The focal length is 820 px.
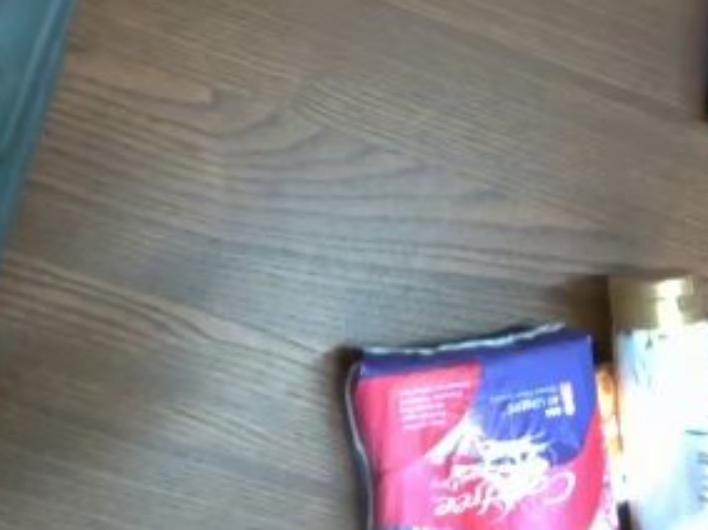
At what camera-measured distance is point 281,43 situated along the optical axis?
47.6cm

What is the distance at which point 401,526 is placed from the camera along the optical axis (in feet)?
1.38

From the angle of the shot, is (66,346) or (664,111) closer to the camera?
(66,346)

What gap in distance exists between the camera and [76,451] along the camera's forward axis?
433 mm

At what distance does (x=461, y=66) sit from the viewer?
504 mm

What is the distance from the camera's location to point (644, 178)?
53.1 centimetres

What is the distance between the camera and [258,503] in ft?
1.50

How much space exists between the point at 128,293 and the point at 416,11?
0.802 ft

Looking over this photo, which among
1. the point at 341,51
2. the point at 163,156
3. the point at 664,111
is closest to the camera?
the point at 163,156

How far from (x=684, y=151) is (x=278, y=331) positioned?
289mm

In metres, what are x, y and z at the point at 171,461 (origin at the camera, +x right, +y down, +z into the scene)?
(-0.101, 0.107, 0.446)

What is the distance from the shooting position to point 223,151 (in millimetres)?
463

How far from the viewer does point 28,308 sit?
16.95 inches

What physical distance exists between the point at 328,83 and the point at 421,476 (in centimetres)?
22.8

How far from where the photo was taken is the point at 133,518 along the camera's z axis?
1.442 ft

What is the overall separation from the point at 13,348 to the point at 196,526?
0.454 ft

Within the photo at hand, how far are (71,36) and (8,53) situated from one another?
271mm

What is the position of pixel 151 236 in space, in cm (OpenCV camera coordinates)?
(-11.4, -1.6, 45.0)

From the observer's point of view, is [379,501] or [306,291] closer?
[379,501]

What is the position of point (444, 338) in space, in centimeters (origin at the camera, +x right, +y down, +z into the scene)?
(5.2, 4.3, 49.0)

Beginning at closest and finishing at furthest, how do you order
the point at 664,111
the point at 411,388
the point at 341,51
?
the point at 411,388, the point at 341,51, the point at 664,111

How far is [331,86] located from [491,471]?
234 millimetres

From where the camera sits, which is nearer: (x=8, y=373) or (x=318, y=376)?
(x=8, y=373)
